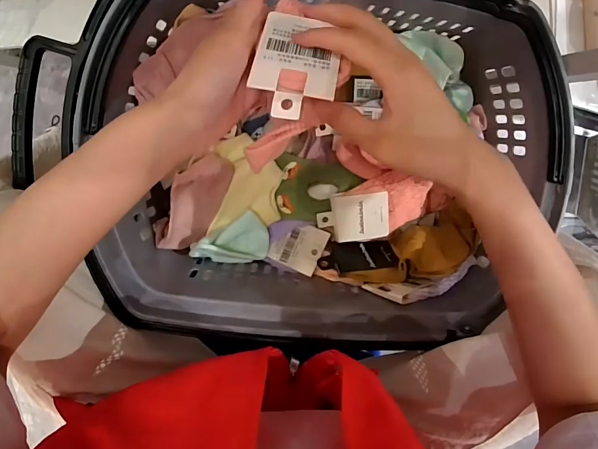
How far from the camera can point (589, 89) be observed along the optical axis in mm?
568

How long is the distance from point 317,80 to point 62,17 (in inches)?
21.81

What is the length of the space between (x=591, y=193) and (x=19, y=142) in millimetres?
964

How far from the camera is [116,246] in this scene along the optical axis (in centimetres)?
36.5

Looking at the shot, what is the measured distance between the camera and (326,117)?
0.826 ft

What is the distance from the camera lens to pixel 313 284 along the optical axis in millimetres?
446

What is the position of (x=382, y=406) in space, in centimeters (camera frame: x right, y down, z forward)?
(5.0, 11.2, 22.7)

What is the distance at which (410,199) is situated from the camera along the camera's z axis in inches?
17.71

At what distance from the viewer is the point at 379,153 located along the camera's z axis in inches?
9.04

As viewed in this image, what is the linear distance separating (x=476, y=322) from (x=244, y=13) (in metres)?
0.361

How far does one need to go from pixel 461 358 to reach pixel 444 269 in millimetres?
114

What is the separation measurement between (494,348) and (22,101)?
1.623ft

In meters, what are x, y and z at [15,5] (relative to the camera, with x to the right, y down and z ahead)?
(-0.493, -0.361, 0.491)

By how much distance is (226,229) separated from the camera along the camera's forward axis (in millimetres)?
443

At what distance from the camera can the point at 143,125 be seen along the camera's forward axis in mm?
219

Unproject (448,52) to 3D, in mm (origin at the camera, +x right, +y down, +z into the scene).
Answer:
(175, -197, 417)

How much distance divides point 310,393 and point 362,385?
7.6cm

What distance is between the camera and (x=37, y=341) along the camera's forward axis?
0.271 m
